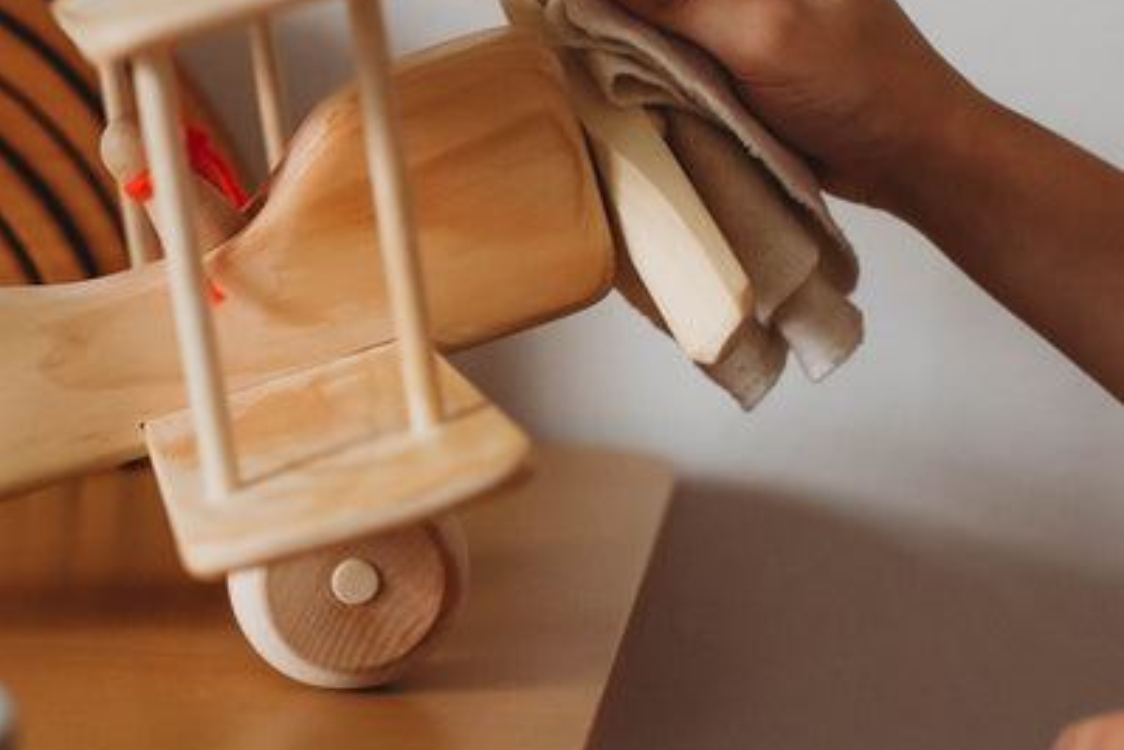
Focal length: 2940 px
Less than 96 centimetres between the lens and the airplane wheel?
Yep.
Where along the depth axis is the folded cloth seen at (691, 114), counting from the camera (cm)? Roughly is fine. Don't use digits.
Seventy-eight centimetres.
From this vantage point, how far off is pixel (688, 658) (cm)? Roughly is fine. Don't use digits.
One hundred six centimetres.
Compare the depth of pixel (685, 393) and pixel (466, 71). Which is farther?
Pixel (685, 393).
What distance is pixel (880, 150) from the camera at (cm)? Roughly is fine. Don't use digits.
Eighty-five centimetres.
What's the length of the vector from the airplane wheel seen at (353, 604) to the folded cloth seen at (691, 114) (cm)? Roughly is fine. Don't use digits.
Sixteen centimetres.
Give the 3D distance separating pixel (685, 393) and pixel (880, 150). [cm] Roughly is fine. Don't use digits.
Twenty-one centimetres.
